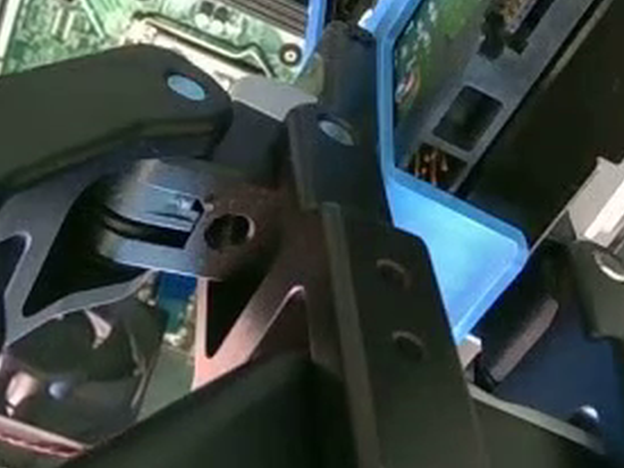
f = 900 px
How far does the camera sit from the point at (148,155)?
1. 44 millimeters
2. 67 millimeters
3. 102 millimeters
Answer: 3
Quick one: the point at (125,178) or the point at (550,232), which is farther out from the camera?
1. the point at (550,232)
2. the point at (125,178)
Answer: 1
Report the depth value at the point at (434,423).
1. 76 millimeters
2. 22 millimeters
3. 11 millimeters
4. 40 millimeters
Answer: 1
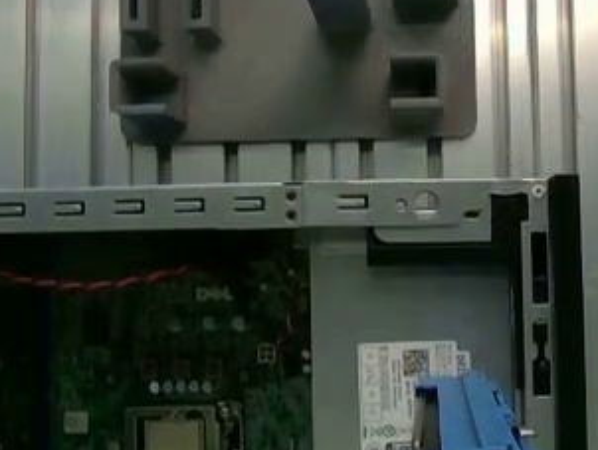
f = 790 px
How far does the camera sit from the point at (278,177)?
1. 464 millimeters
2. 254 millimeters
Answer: 1
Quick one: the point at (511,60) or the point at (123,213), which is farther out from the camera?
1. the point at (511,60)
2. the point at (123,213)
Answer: 1
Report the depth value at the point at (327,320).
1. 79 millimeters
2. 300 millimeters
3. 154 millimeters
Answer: 2
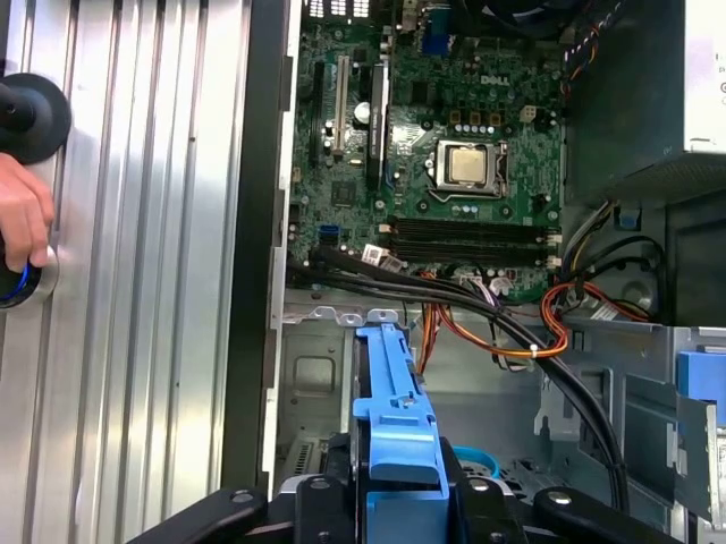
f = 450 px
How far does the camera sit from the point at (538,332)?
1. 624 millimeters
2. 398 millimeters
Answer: 2
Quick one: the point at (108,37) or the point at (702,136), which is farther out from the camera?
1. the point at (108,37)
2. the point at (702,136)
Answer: 1
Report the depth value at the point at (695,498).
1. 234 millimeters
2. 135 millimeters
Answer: 1
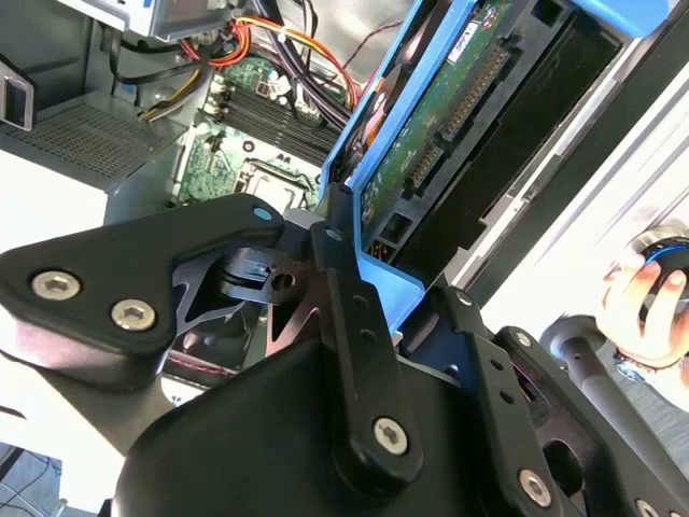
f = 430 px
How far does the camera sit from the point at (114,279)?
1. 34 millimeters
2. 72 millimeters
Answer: 2
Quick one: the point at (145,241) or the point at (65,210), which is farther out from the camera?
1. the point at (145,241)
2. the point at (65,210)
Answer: 2
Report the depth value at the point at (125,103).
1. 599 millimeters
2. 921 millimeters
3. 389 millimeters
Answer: 3
